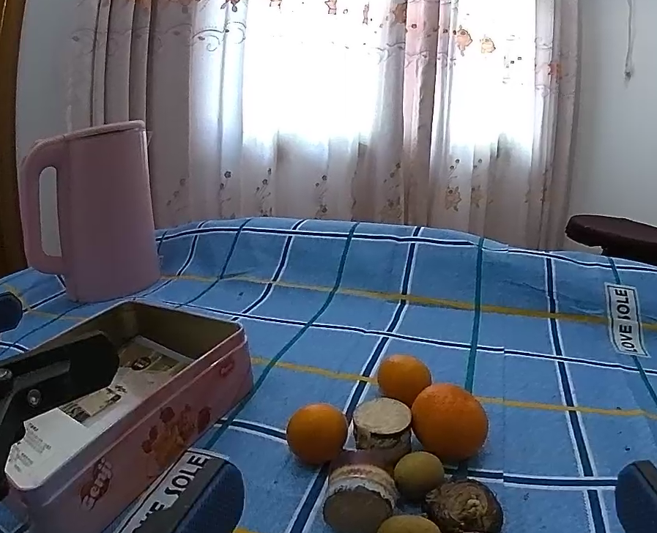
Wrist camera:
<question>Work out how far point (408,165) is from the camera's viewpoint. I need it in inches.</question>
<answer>Around 62.7 inches.</answer>
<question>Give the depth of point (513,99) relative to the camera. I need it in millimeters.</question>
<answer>I'd estimate 1948 millimeters.</answer>
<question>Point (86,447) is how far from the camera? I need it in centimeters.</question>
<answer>The camera is 19.3 centimeters from point (86,447).</answer>
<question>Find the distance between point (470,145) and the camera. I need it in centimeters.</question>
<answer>Maybe 181.3 centimeters.</answer>
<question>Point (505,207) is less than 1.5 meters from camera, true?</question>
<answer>nope</answer>
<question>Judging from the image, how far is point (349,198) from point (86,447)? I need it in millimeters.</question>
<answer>1390 millimeters or so.</answer>
